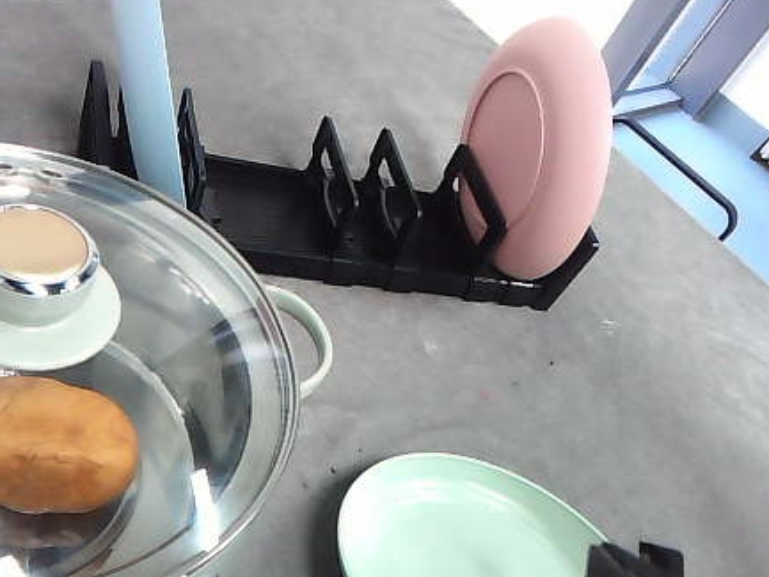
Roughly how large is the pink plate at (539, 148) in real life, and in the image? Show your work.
True span ≈ 19.2 cm
Edges: (537, 22), (537, 277)
Span in the image = 277 - 22 = 255 px
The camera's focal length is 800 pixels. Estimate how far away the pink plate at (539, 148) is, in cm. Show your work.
Depth = focal length * true span / span in the image = 800 * 19.2 / 255 = 60.2 cm
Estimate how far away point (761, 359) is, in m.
0.789
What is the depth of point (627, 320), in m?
0.753
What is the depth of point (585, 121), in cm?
56.2
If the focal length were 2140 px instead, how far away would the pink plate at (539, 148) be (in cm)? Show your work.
Depth = focal length * true span / span in the image = 2140 * 19.2 / 255 = 161.1 cm
